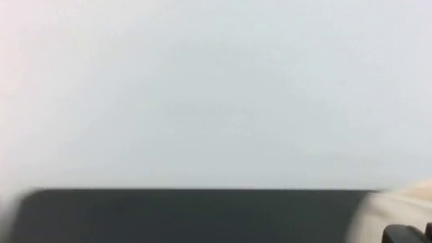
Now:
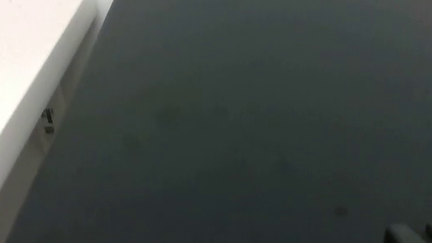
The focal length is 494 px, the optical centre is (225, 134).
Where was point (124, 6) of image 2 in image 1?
[23, 210]
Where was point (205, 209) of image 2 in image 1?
out of view
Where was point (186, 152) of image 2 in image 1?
out of view
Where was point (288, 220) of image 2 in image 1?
out of view
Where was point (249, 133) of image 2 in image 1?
out of view
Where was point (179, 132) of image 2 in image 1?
out of view
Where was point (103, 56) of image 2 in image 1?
out of view
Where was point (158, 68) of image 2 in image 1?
out of view
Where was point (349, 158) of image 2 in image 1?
out of view
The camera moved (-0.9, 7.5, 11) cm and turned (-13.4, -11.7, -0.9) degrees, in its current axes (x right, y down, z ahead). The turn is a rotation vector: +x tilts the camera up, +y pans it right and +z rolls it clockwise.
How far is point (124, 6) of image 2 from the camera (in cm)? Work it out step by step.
Match in image 1: (23, 210)
Lens distortion: small
Without the rotation = (23, 210) rotated by (13.4, 11.7, 0.9) degrees = (134, 90)
Shift in y = 90 − 6 = 84 px
Pixels from centre = 90 − 134 = -44 px
Depth = (focal length × move down − pixels from centre × move ahead) ÷ shift = (494 × 7.5 − (-44) × 11) ÷ 84 = (3705 − (-484)) ÷ 84 = 4189 ÷ 84 = 49.9 cm
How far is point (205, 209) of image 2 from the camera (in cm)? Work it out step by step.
Match in image 1: out of view, so can't triangulate
Depth ≈ 30.0 cm
